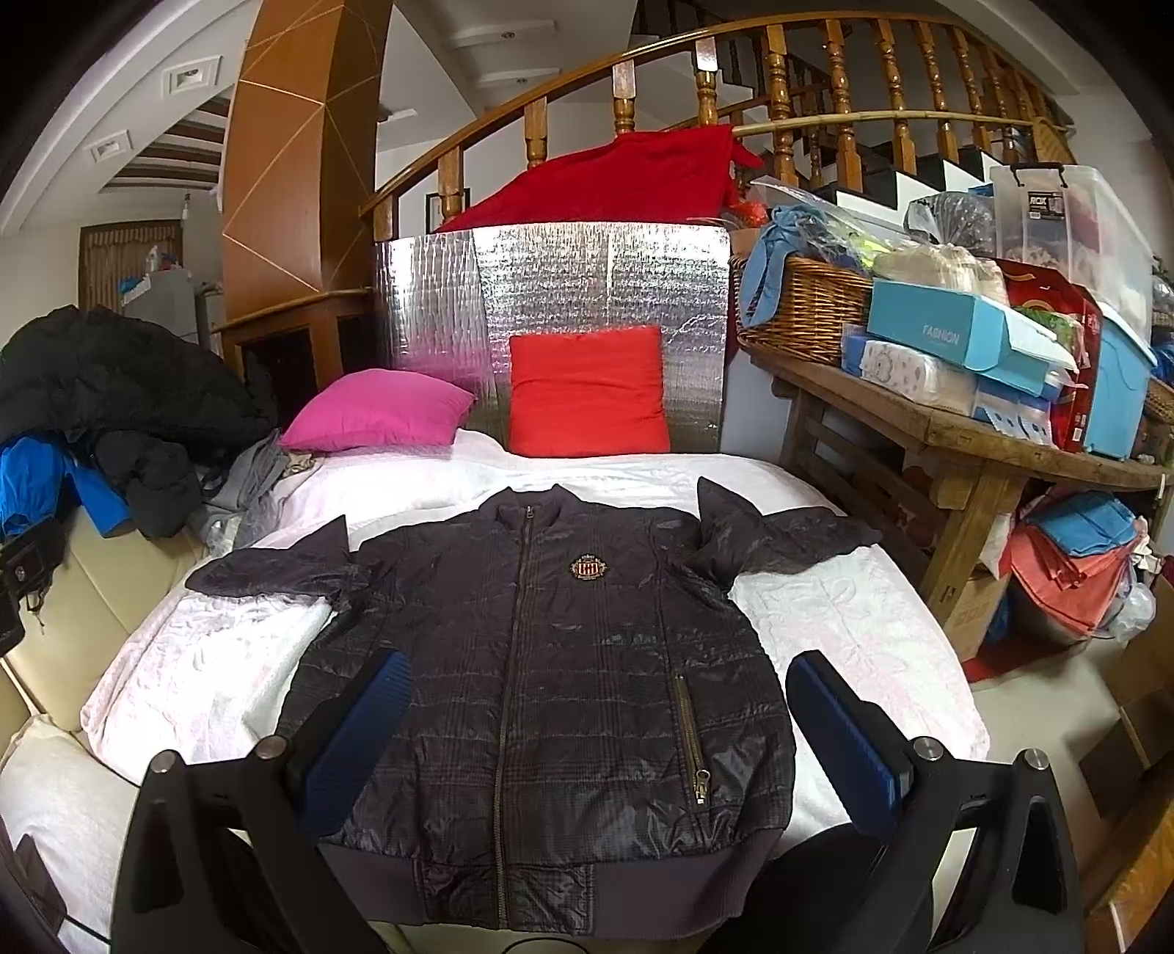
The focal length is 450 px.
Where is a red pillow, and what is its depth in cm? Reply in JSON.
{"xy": [588, 393], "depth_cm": 112.5}
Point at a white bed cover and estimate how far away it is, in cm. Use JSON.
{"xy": [844, 616], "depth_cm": 50.8}
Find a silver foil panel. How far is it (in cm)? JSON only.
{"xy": [550, 294], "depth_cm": 114.9}
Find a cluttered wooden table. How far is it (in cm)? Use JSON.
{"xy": [954, 434], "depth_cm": 46.6}
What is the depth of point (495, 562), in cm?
60.8
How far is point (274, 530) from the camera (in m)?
0.750
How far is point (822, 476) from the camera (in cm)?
111.5
